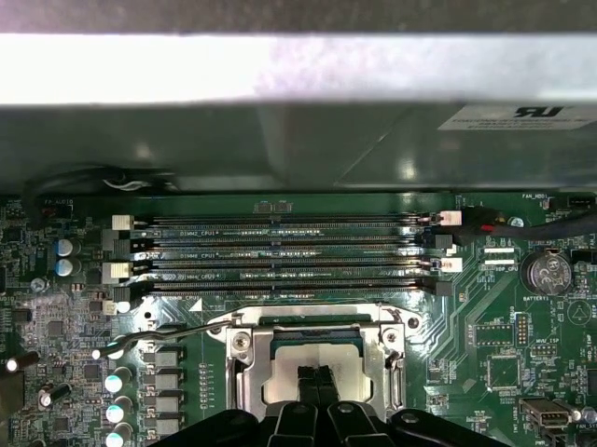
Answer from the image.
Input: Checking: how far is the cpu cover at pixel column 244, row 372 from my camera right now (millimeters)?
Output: 167
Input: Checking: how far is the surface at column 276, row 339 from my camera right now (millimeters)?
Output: 169
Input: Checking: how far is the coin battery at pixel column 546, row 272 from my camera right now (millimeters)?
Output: 174
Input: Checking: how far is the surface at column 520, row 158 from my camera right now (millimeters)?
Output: 114
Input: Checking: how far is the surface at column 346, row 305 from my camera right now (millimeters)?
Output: 174
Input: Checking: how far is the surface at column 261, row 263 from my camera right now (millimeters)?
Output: 173
